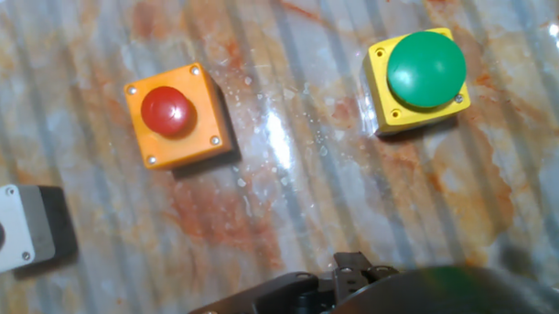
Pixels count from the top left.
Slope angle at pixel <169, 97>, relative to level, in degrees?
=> 9°
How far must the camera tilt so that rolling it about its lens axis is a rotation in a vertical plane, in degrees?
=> 83°
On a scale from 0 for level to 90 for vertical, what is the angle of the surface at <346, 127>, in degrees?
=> 0°
